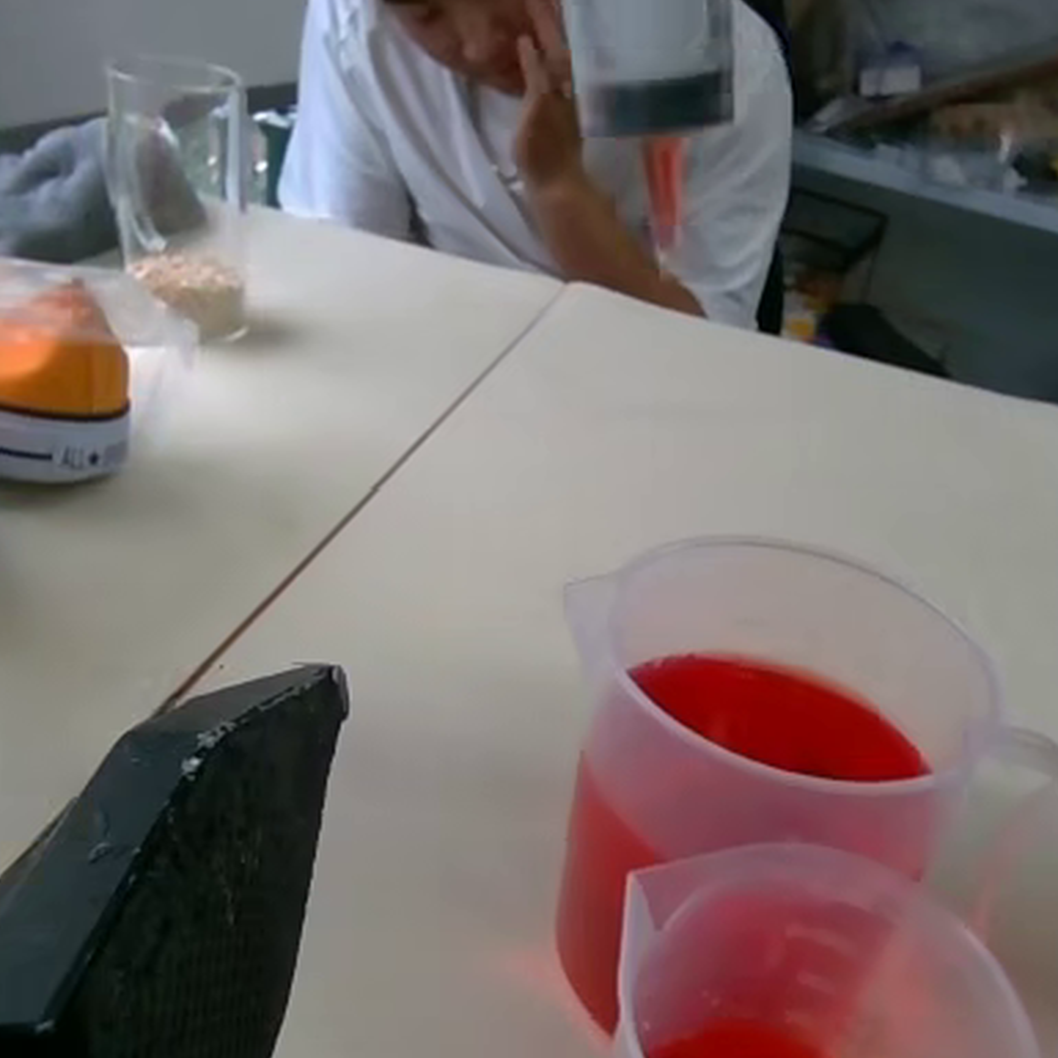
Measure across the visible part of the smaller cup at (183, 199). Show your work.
Actual span ≈ 6.2 cm
Edges: (114, 199), (245, 199)
Apparent span = 245 - 114 = 131 px
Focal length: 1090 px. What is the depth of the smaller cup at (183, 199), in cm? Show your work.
Depth = focal length · actual span / apparent span = 1090 · 6.2 / 131 = 51.6 cm
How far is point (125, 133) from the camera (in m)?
0.49
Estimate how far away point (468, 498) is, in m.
0.47
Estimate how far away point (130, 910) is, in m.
0.06
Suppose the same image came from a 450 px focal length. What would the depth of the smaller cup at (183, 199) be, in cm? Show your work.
Depth = focal length · actual span / apparent span = 450 · 6.2 / 131 = 21.3 cm
